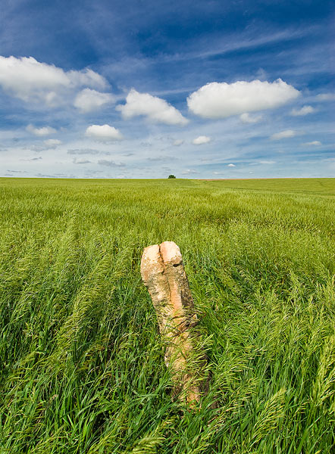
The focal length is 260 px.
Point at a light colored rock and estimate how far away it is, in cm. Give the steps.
Location: (176, 318)
Endpoints: (158, 244), (194, 403)
Size in pixels = sqrt((194 - 158)^2 + (403 - 244)^2) = 163 px
True size: about 95.0 cm
Distance = focal length * true size / size in pixels = 260 * 95.0 / 163 = 151.5 cm
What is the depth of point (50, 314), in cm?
177.1
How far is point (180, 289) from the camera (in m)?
1.524
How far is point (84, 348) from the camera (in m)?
1.687
